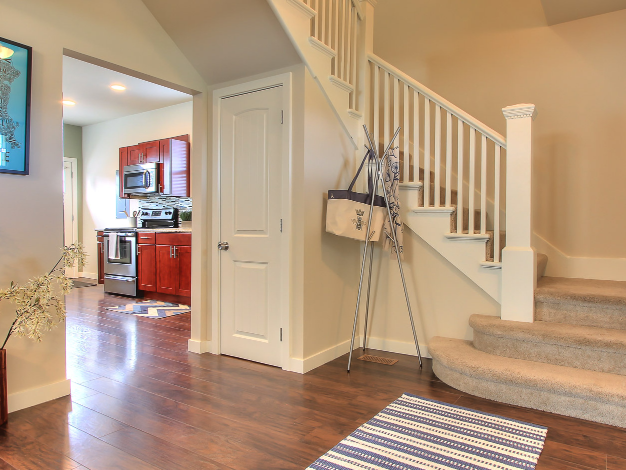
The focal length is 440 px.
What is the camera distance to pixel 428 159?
10.3 ft

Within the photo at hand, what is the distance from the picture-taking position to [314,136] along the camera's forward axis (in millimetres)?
3027

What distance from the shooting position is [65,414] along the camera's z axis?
7.90 feet

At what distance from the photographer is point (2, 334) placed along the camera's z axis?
2.44 metres

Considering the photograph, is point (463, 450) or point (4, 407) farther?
point (4, 407)

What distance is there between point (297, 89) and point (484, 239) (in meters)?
1.63

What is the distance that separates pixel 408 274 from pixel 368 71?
5.37ft

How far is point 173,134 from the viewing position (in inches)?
259

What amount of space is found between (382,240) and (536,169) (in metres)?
1.52

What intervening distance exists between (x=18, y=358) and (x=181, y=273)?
3055 millimetres

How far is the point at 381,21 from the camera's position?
454 centimetres

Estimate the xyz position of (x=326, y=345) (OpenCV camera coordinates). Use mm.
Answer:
(104, 798, 3212)

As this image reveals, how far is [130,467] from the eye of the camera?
187 cm

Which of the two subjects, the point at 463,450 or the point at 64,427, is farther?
the point at 64,427

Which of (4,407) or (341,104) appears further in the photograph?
(341,104)

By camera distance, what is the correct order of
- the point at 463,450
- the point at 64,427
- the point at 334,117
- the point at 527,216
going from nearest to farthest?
the point at 463,450 < the point at 64,427 < the point at 527,216 < the point at 334,117

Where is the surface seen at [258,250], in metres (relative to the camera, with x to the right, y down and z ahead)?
(-0.38, 0.10, 3.22)

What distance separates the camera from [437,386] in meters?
2.67

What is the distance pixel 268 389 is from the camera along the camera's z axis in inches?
106

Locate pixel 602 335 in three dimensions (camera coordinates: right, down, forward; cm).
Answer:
(163, 56, 237)

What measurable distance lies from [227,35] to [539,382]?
2797 mm

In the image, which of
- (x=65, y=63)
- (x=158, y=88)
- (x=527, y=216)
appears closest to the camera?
(x=527, y=216)

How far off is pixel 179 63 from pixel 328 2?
116 cm
